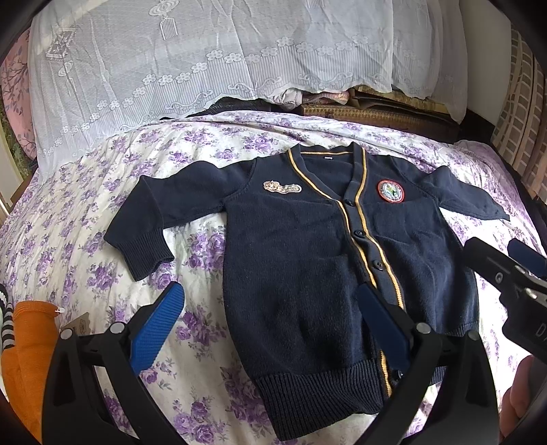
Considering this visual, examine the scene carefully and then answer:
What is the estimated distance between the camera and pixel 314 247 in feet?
0.80

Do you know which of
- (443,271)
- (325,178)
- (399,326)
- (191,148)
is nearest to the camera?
(399,326)

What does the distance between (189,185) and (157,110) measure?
0.51m

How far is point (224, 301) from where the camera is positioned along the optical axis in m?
0.19

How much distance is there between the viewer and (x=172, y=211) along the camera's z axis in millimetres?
277

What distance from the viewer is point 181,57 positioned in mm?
464

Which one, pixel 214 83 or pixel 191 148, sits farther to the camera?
pixel 214 83

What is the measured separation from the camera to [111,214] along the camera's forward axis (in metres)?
0.29

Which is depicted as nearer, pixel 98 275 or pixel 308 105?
pixel 98 275

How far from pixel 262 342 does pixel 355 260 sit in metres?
0.13

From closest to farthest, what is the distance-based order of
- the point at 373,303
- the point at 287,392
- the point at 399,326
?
1. the point at 399,326
2. the point at 373,303
3. the point at 287,392

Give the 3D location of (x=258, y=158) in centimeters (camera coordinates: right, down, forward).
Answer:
(-2.8, -12.0, 38.2)

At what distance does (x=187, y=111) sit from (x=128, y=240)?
1.862ft

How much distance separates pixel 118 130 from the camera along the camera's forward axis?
0.57 metres

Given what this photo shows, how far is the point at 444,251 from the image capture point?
22.7cm

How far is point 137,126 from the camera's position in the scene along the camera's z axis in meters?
0.59

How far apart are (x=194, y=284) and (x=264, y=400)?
0.466ft

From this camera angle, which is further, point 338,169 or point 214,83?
point 214,83

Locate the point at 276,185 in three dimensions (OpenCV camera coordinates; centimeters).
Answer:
(0.5, -5.9, 33.3)

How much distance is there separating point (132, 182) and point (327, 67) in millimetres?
612

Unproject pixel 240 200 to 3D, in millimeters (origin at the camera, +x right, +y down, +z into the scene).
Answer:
(-47, -32, 296)

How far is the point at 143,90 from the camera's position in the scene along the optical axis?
51.2 cm

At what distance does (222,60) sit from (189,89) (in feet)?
0.48
